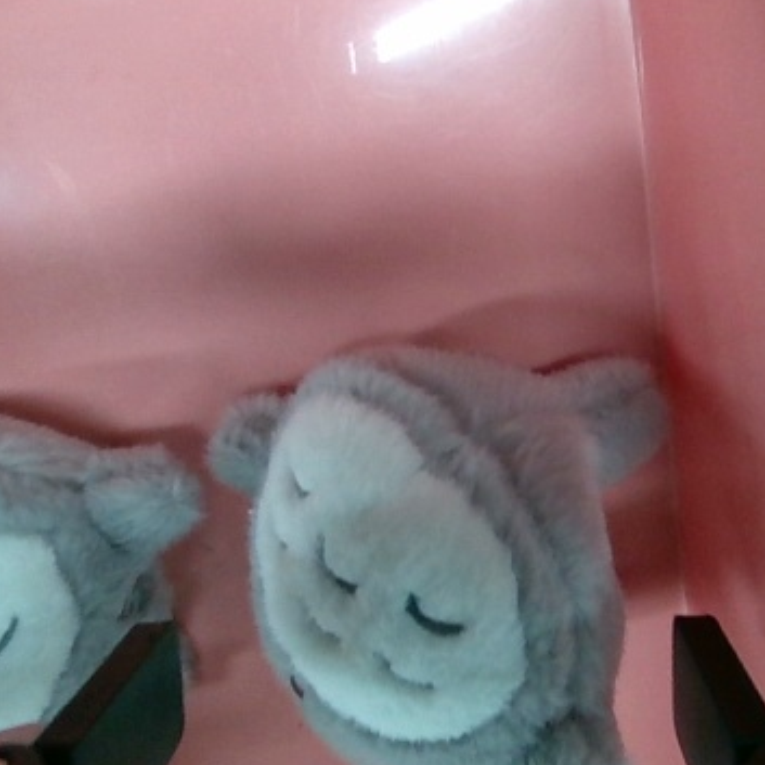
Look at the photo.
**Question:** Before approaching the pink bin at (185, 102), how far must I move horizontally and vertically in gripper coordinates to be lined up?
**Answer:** left 0.057 metres, up 0.108 metres

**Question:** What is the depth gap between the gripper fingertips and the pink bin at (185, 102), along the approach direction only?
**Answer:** 0.041 metres

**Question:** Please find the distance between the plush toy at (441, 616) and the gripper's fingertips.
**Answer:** 0.016 metres

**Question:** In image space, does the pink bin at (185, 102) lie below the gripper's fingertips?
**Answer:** no

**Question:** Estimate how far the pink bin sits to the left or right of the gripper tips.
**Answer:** left 0.057 metres

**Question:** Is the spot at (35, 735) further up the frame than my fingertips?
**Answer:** no

